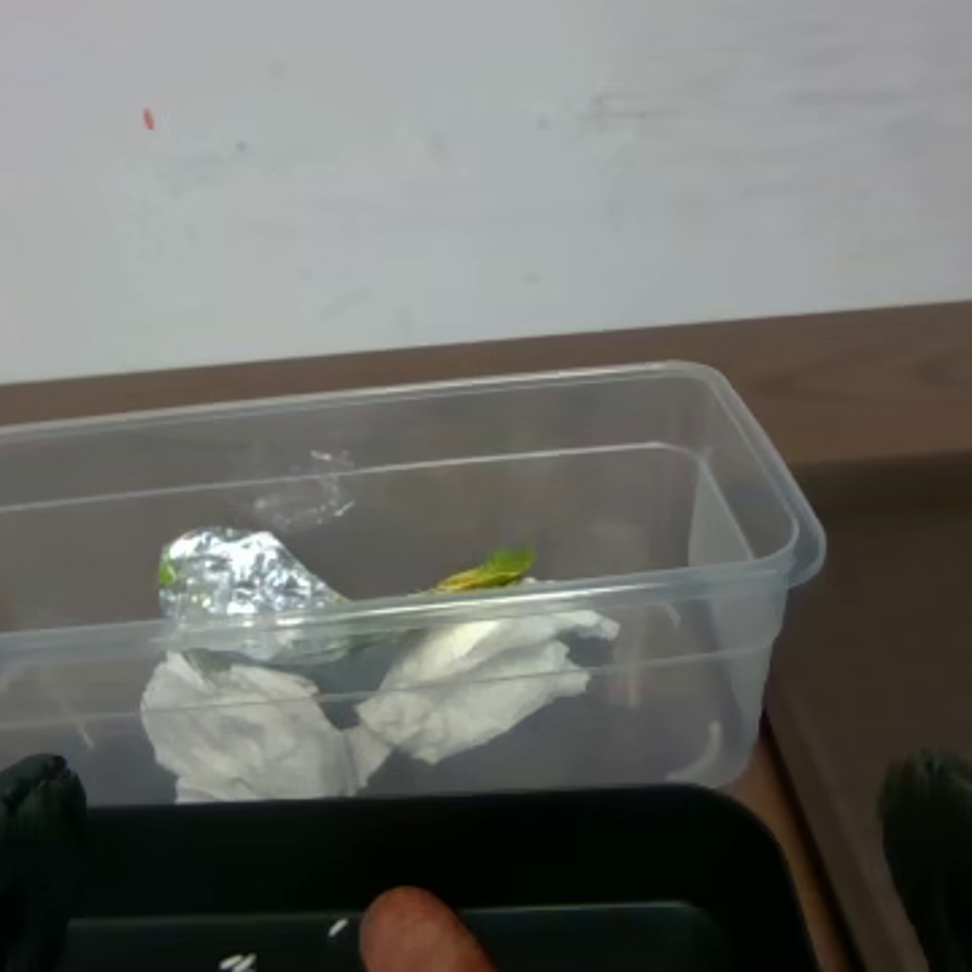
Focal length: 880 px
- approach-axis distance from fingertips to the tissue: 13.3 cm
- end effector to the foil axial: 22.3 cm
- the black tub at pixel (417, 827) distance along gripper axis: 10.8 cm
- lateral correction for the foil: Left
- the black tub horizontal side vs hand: Left
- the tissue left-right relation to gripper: Left
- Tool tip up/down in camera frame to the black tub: Down
